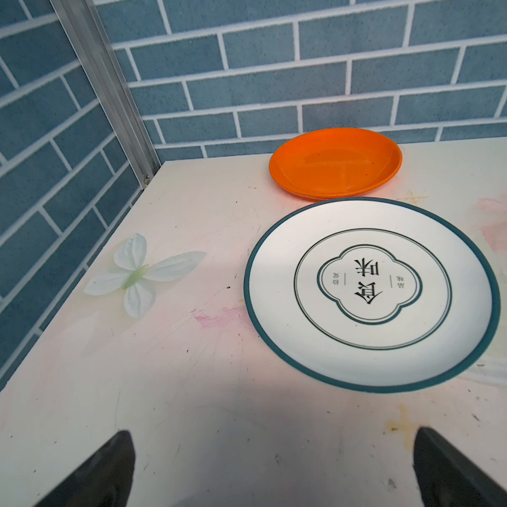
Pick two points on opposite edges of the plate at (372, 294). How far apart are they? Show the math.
True size ≈ 17.8 cm
Edges: (245, 273), (498, 316)
Apparent size = √((498 - 245)² + (316 - 273)²) = 257 px
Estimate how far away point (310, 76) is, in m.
0.359
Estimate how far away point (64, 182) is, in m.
0.352
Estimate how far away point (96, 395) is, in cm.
20.3
